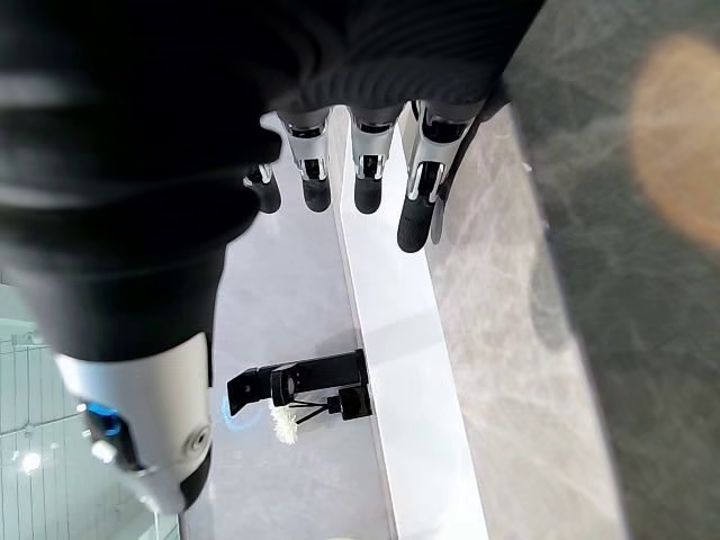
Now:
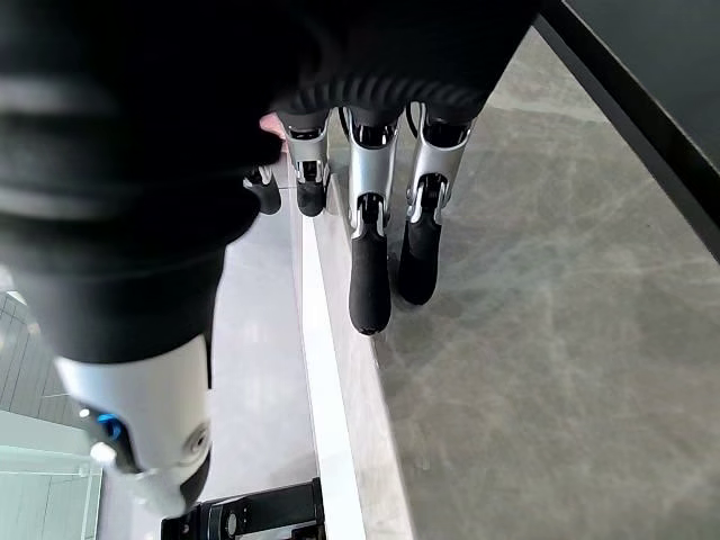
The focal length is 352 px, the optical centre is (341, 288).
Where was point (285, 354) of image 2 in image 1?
[325, 236]
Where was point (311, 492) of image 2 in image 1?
[354, 360]
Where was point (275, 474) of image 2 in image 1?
[322, 345]
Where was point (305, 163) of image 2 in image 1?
on the gripper
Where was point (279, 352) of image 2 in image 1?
[319, 234]
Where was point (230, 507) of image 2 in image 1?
[287, 373]
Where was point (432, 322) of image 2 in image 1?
[619, 189]
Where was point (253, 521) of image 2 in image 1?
[305, 383]
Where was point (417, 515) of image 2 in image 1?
[599, 415]
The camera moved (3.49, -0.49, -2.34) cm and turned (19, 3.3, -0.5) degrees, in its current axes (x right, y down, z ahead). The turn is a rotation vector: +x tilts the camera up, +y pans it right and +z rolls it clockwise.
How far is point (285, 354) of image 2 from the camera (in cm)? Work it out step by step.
Match in image 1: (325, 236)
Lens distortion: small
With the camera's turn undone = (325, 236) rotated by (-19, -3.3, 0.5) degrees = (304, 354)
Parallax in x = 304 − 285 = 19 px
Pixels from centre = 304 − 341 = -37 px
Depth = (focal length × move right − pixels from centre × move ahead) / parallax = (352 × 3.49 − (-37) × (-2.34)) / 19 = (1228.48 − 86.58) / 19 = 1141.9 / 19 = 60.1 cm
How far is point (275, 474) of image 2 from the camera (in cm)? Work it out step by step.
Match in image 1: (322, 345)
Lens distortion: small
With the camera's turn undone = (322, 345) rotated by (-19, -3.3, 0.5) degrees = (297, 477)
Parallax in x = 297 − 275 = 22 px
Pixels from centre = 297 − 341 = -44 px
Depth = (focal length × move right − pixels from centre × move ahead) / parallax = (352 × 3.49 − (-44) × (-2.34)) / 22 = (1228.48 − 102.96) / 22 = 1125.52 / 22 = 51.2 cm
